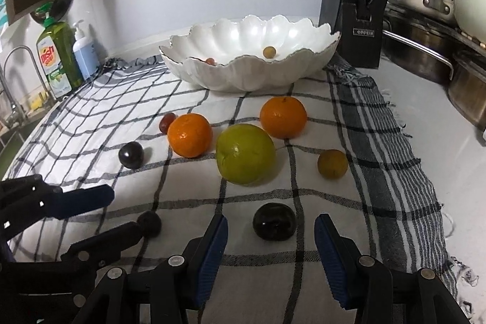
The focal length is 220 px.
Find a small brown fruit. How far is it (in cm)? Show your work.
Position in the image: (332, 164)
Opposite edges: (332, 149), (332, 179)
Size in pixels = 179 − 149 = 30 px
True size ≈ 2.5 cm
Depth = focal length × true size ÷ size in pixels = 220 × 2.5 ÷ 30 = 18.3 cm
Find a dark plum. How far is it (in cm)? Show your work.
Position in the image: (273, 221)
Opposite edges: (252, 221), (296, 221)
Size in pixels = 296 − 252 = 44 px
True size ≈ 2.8 cm
Depth = focal length × true size ÷ size in pixels = 220 × 2.8 ÷ 44 = 14.0 cm
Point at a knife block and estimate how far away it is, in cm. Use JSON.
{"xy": [366, 19], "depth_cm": 29.4}
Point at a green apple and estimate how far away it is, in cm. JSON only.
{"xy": [245, 153], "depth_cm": 15.4}
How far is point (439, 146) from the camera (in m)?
0.208
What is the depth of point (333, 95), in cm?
27.7
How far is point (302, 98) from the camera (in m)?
0.272
